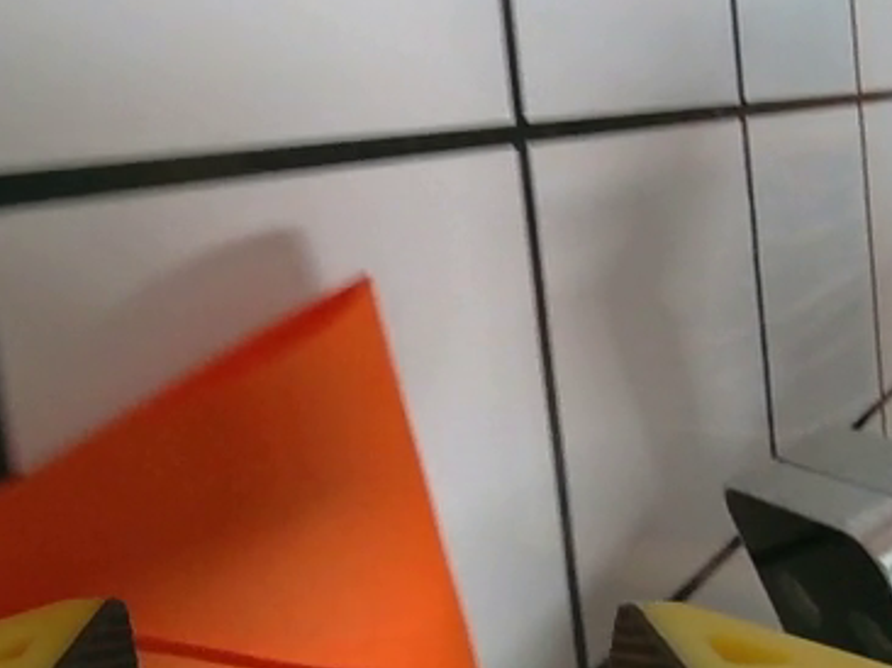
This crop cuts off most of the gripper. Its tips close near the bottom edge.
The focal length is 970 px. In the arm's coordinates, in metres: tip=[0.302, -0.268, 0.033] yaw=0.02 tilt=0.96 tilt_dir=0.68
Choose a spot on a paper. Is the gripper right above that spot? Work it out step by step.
Paper: at (240, 532)
Spot straight below the gripper: (218, 604)
Error right in the image ≈ 0.003 m
Error up in the image ≈ 0.008 m
Image right, in the arm's axes = (cos(yaw), sin(yaw)) = (cos(0.02), sin(0.02)) = (1.000, 0.020)
Image up, in the arm's axes = (-sin(yaw), cos(yaw)) = (-0.020, 1.000)
Move = error right × image right + error up × image up = 0.003 × (1.000, 0.020) + 0.008 × (-0.020, 1.000) = (0.003, 0.008) m
Goal = tip + move = (0.302, -0.268) + (0.003, 0.008) = (0.305, -0.260) m
Distance to move = √(0.003² + 0.008²) = 0.009 m
Lined up (within 0.02 m)? 0.009 < 0.02, so yes
